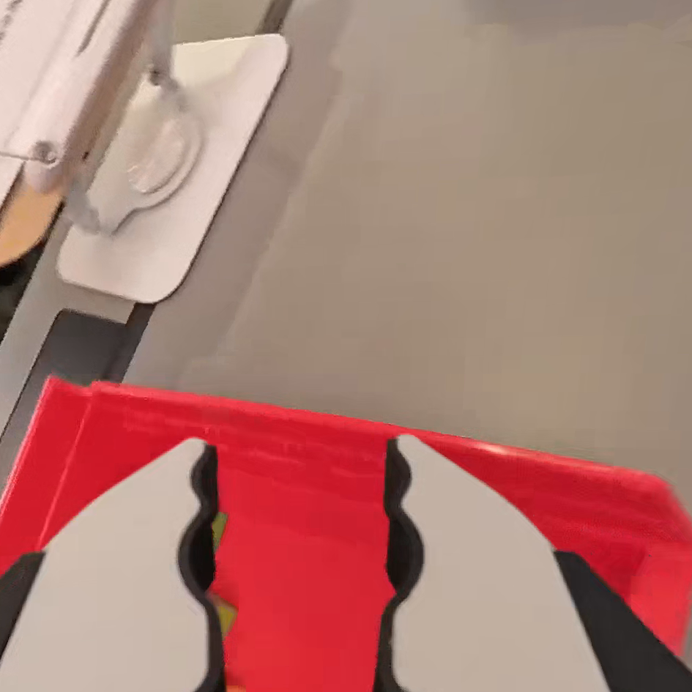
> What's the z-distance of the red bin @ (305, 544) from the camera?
about 30.5 cm
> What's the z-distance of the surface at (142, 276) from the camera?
about 47.1 cm
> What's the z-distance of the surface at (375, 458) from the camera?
about 23.2 cm
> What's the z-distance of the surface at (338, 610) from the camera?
about 28.0 cm
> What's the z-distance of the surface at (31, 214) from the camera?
about 34.2 cm
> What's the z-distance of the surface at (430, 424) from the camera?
about 31.0 cm
